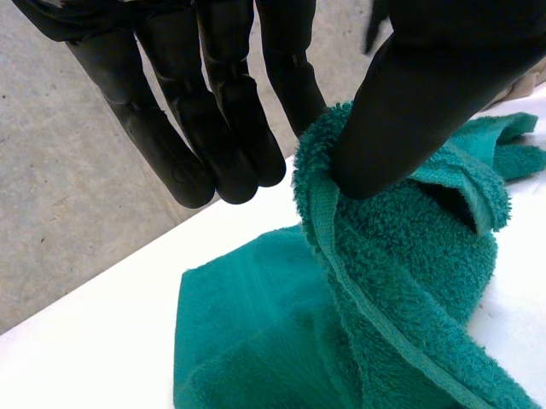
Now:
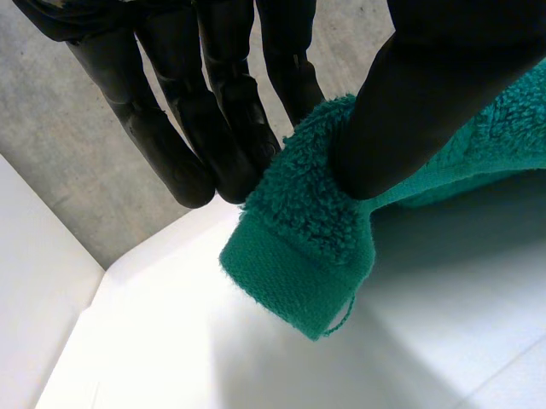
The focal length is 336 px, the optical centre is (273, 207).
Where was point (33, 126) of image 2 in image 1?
out of view
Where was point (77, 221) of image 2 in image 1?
out of view
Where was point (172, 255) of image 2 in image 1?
out of view
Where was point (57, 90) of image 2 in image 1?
out of view
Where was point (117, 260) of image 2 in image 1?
out of view
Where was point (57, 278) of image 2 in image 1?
out of view
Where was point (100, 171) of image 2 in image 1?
out of view
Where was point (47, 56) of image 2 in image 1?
out of view
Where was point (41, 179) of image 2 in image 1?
out of view
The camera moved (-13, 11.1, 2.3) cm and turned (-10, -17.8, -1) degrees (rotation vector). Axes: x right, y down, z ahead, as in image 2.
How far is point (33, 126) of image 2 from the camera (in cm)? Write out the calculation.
In image 1: out of view, so can't triangulate
Depth ≈ 53.9 cm
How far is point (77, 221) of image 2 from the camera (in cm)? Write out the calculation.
In image 1: out of view, so can't triangulate
Depth ≈ 58.6 cm
